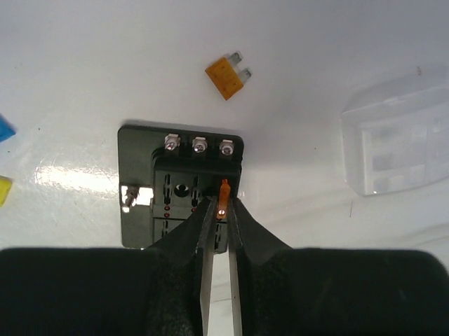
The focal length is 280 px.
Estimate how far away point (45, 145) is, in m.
0.15
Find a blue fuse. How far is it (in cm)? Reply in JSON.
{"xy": [7, 132], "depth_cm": 14.7}
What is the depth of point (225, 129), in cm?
15.6
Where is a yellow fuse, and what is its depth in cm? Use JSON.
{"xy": [229, 82], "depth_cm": 14.3}
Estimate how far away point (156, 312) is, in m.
0.04
